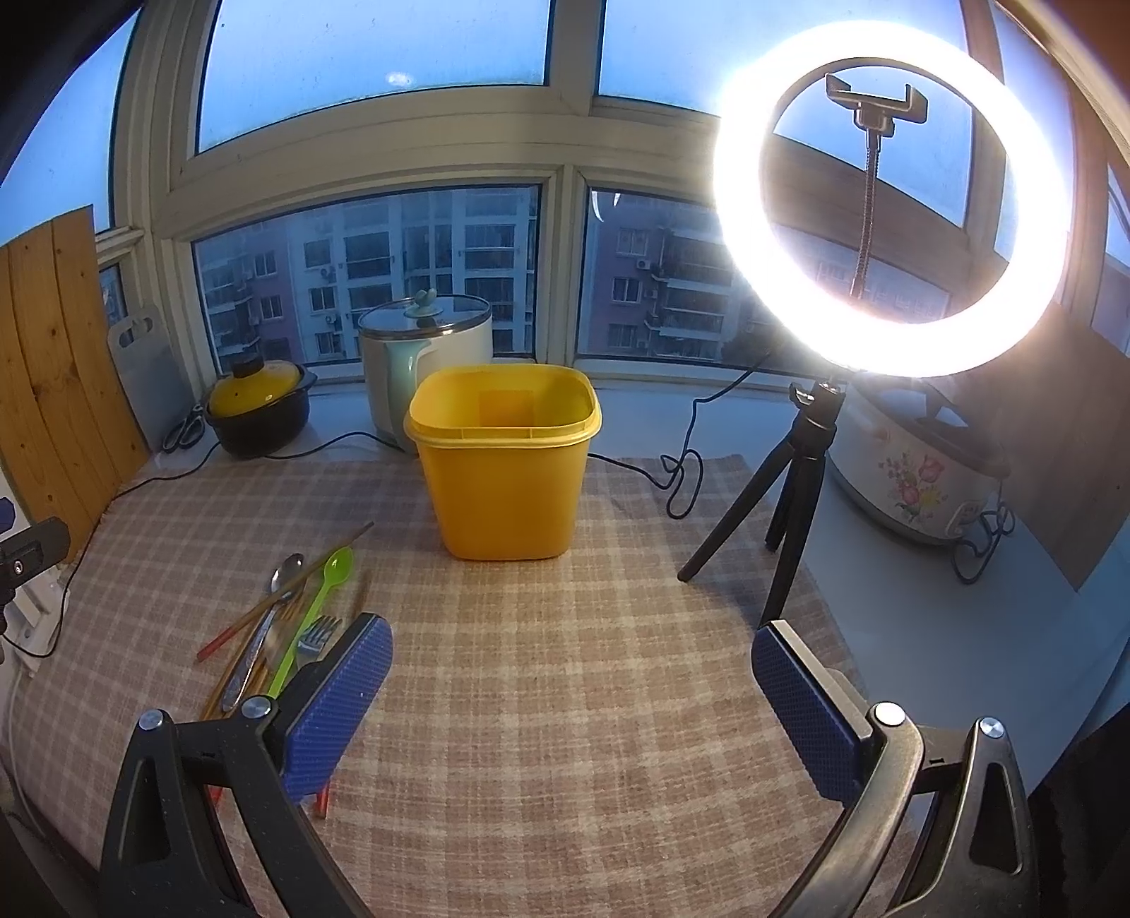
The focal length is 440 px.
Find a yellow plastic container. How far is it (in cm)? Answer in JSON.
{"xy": [503, 435], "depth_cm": 28.7}
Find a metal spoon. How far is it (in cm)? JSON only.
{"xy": [292, 565], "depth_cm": 33.5}
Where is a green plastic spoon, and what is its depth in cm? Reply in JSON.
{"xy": [339, 565], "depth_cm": 35.0}
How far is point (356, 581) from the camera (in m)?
0.35
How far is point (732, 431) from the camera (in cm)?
59.4
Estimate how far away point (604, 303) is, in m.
0.64
